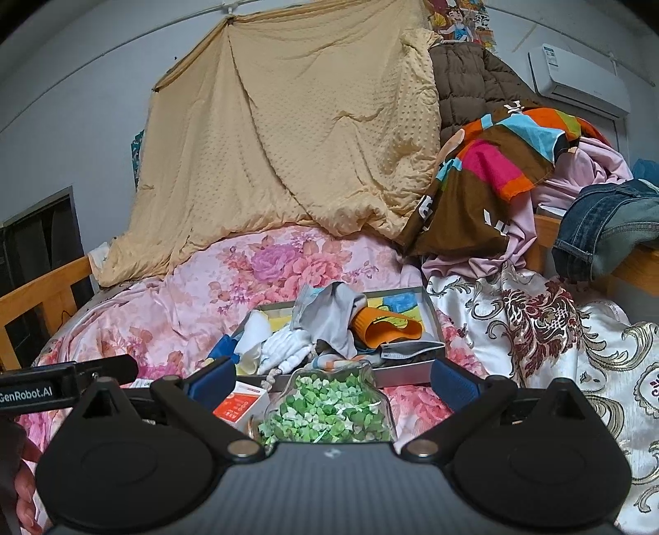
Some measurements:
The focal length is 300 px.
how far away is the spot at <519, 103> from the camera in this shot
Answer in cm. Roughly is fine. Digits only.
60
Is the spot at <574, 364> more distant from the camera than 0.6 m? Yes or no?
No.
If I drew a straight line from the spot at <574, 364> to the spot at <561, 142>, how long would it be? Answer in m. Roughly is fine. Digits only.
0.43
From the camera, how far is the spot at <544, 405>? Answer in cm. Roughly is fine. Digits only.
6
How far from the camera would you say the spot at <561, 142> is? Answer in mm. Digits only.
406
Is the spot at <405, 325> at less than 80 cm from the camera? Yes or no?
Yes.
